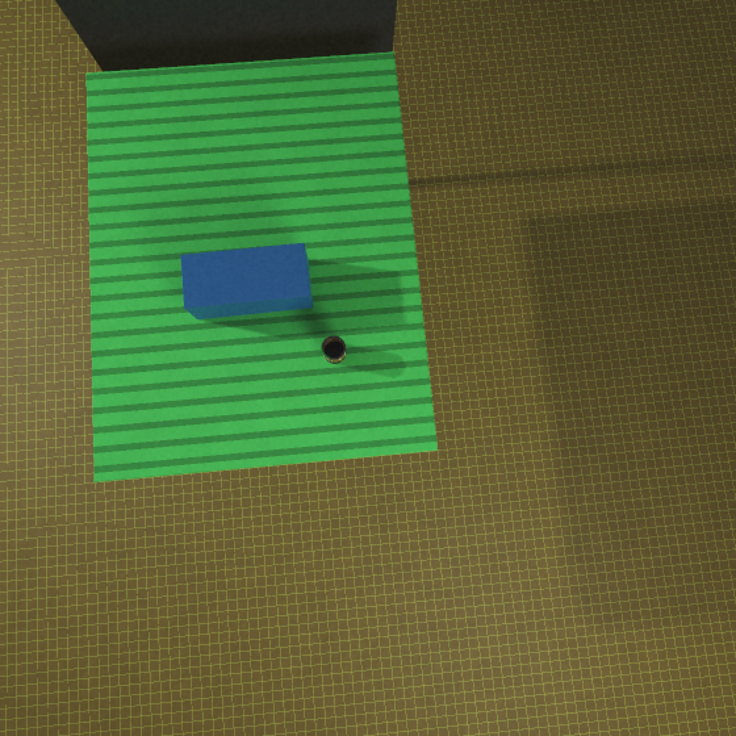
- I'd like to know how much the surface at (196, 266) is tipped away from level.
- 0 deg.
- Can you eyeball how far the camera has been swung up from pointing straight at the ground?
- 9 deg.
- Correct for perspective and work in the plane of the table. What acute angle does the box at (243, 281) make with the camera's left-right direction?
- 6 deg.
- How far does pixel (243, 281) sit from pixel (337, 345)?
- 7.3 inches.
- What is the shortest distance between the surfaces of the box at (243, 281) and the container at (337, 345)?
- 2.7 inches.
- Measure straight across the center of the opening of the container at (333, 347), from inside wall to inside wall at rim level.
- 1.3 inches.
